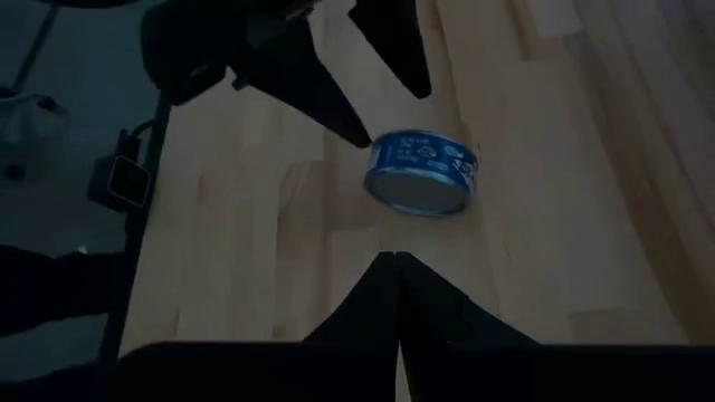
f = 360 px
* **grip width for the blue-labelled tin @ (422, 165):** 3.0 inches
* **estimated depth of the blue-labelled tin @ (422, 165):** 9.7 inches
